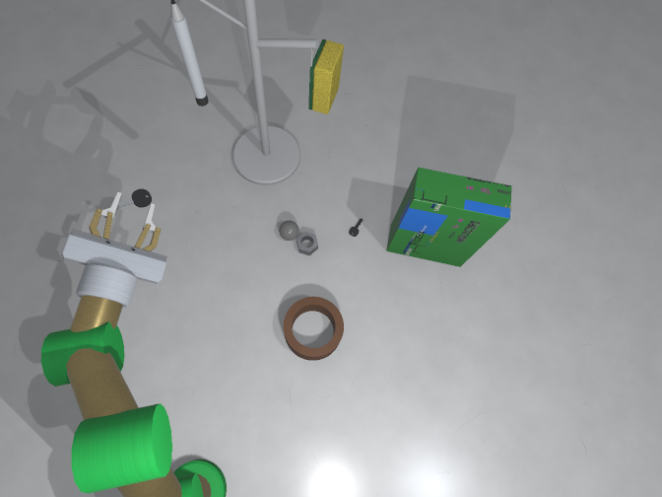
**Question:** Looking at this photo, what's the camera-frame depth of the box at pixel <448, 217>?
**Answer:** Approximately 69.0 centimeters

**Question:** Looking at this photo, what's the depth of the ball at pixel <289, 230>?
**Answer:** Approximately 81.8 centimeters

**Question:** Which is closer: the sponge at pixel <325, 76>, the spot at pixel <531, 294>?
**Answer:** The sponge at pixel <325, 76>

